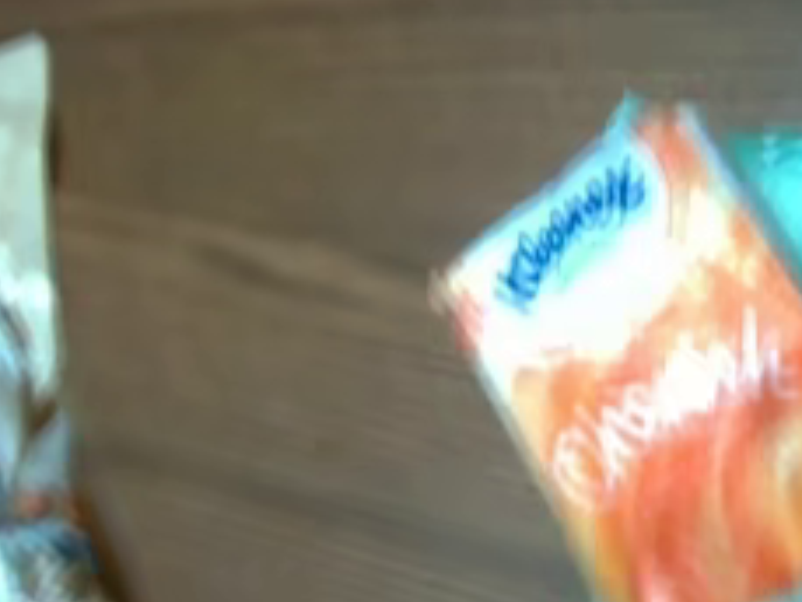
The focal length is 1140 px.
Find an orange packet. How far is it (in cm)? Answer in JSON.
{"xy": [716, 463], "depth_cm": 17.3}
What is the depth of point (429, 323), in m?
0.334
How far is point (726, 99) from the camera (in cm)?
31.2
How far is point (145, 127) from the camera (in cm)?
36.8
